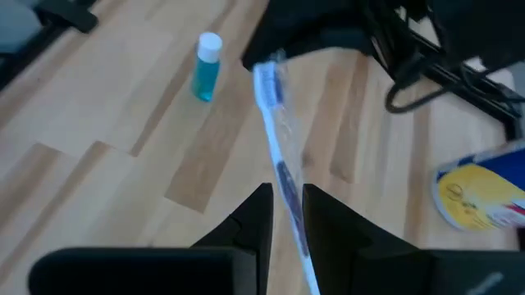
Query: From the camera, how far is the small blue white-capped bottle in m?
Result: 0.262
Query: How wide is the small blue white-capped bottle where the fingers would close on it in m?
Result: 0.025
